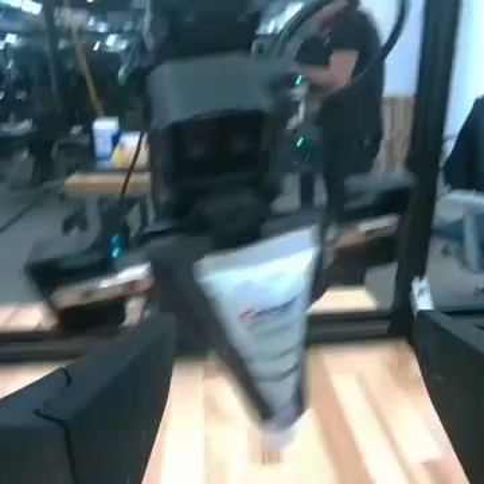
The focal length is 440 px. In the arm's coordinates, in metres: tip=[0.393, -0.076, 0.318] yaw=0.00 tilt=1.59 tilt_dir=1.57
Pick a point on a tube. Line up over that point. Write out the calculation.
Tube: at (269, 323)
Going straight down, the gripper lands: below the image
Gap right in the image ≈ -0.007 m
Gap up in the image ≈ 0.023 m
Image right, in the arm's axes = (cos(yaw), sin(yaw)) = (cos(0.00), sin(0.00)) = (1.000, 0.000)
Image up, in the arm's axes = (-sin(yaw), cos(yaw)) = (0.000, 1.000)
Move = gap right × image right + gap up × image up = -0.007 × (1.000, 0.000) + 0.023 × (0.000, 1.000) = (-0.007, 0.023) m
Target = tip + move = (0.393, -0.076) + (-0.007, 0.023) = (0.386, -0.053) m
Length of the move = √((-0.007)² + 0.023²) = 0.024 m
Lined up before moving (within 0.02 m)? 0.024 ≥ 0.02, so no
